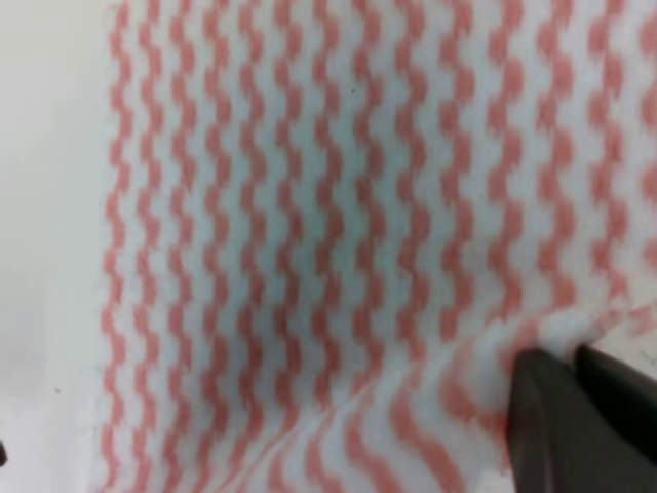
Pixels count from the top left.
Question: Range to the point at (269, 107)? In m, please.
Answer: 0.214 m.

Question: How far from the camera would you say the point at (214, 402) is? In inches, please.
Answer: 8.5 in.

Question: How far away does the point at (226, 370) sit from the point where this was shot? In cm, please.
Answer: 21.4 cm.

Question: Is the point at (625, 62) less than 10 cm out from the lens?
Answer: No.

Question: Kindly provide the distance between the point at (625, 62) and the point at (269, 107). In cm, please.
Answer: 11.0 cm.

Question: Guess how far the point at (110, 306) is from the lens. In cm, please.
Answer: 23.2 cm.

